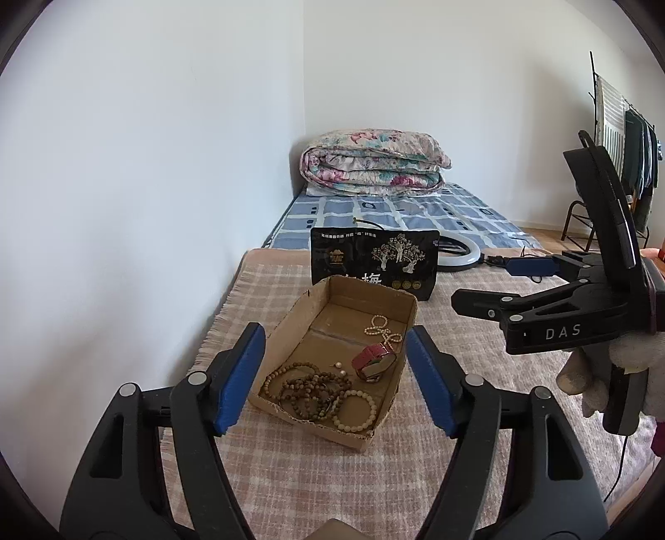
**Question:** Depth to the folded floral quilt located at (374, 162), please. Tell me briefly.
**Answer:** Somewhere near 115.3 cm.

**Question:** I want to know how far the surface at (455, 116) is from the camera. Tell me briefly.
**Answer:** It's about 140.5 cm away.

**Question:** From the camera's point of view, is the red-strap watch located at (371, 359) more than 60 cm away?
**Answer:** no

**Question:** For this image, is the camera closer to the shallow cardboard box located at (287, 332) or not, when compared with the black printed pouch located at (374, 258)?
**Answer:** yes

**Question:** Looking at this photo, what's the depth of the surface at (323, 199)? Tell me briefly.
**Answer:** About 118.7 cm.

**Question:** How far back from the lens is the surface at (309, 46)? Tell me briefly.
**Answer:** Estimated at 121.1 cm.

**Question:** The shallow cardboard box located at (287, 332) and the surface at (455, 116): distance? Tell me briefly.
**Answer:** About 175.9 cm, straight-line.

